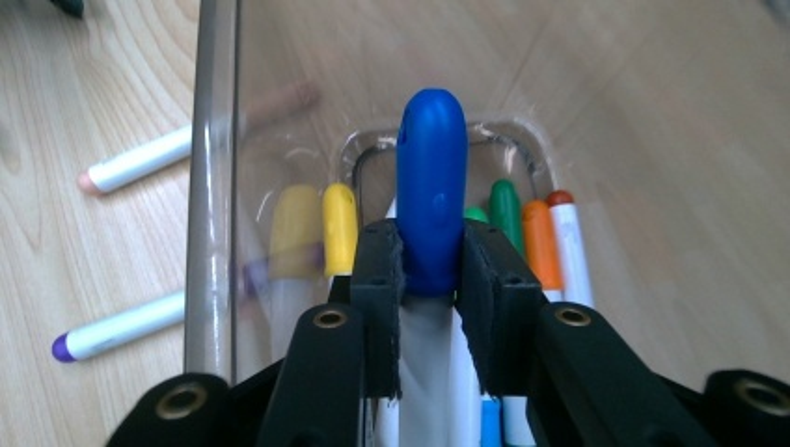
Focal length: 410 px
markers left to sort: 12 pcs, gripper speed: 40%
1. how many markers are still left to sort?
There are 12 pcs left to sort.
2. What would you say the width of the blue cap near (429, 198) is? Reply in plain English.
Maybe 16 millimetres.
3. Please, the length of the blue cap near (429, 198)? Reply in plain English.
Best guess, 50 millimetres.
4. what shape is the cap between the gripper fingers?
a cylinder with a rounded end
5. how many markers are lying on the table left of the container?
There are two markers lying there.
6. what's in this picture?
A black gripper is holding a blue-capped marker over a clear plastic container with other coloured markers in it, on a wood-grain surface.
